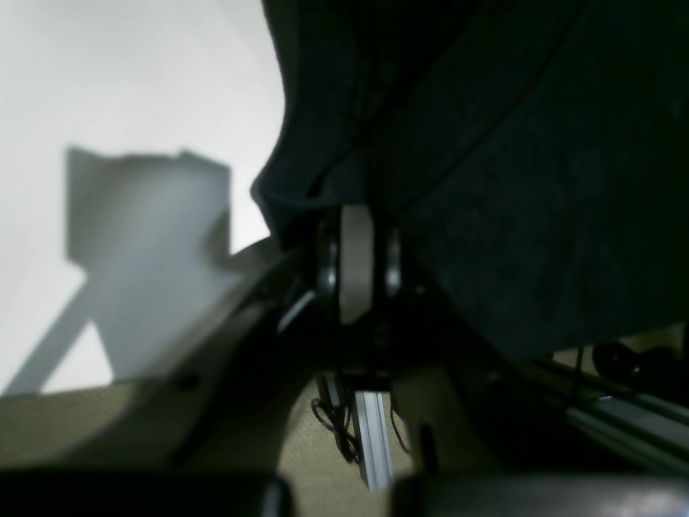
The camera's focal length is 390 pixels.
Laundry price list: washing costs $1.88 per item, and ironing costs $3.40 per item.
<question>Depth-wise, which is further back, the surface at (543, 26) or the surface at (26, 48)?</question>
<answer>the surface at (543, 26)</answer>
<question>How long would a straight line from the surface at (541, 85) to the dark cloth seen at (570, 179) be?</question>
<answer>4.3 centimetres</answer>
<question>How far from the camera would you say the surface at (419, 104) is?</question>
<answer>15.4 centimetres</answer>
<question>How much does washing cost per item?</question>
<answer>$1.88 per item</answer>
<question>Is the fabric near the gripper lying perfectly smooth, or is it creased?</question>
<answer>It is creased, with folds bunched up near the gripper.</answer>
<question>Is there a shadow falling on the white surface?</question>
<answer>Yes, a grey shadow falls across the white surface on the left.</answer>
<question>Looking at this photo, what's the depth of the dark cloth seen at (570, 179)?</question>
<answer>17.4 centimetres</answer>
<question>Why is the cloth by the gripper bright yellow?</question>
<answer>It isn't yellow; the cloth is very dark, close to black.</answer>
